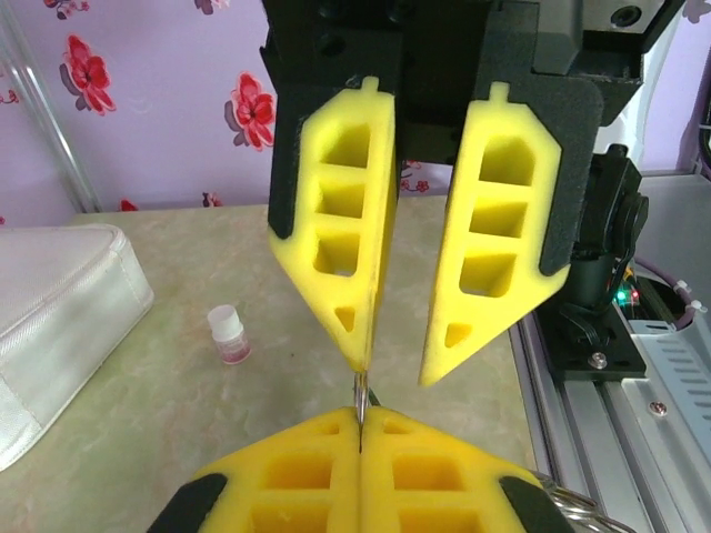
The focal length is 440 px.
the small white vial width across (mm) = 27
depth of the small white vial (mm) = 384
